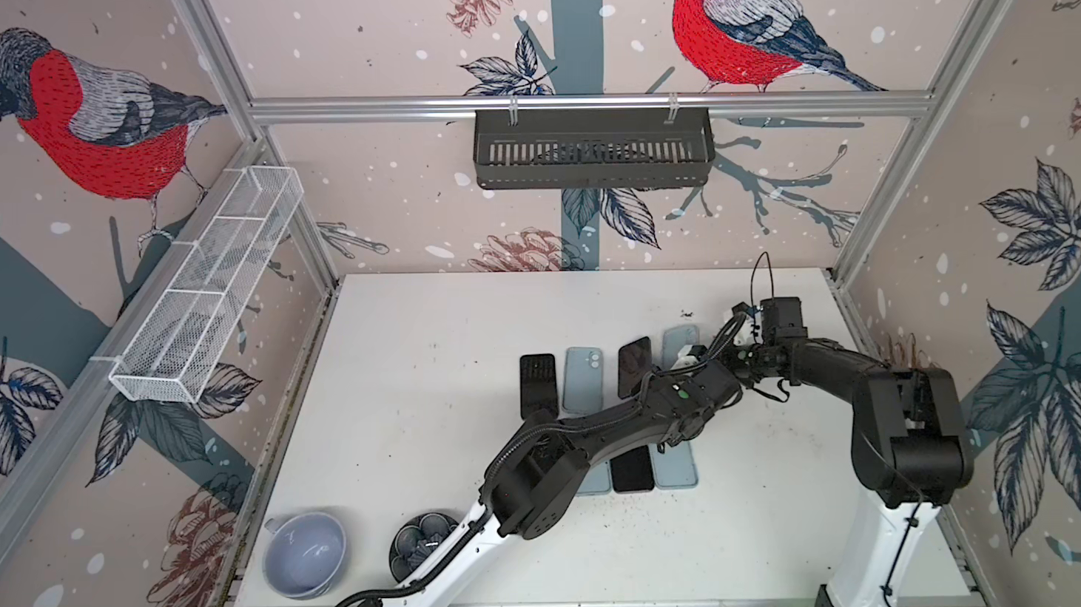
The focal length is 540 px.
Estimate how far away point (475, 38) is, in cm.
90.6
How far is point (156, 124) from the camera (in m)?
0.783
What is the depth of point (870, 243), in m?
1.193
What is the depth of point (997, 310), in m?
0.820
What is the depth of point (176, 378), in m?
0.637
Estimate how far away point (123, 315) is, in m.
0.697
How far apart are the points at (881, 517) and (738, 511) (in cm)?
33.7
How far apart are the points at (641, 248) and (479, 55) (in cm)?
54.1
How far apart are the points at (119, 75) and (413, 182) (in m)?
0.489
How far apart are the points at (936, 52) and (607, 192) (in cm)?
61.2
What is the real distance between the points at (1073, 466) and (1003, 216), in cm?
36.3
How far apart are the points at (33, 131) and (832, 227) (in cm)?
134.5
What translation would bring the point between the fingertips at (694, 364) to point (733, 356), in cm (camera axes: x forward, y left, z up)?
-9.9, -4.2, 2.0
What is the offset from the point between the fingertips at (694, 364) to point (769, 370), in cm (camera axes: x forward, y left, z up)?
-19.8, -6.6, 0.5
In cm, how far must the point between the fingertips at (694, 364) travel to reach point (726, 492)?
24.0
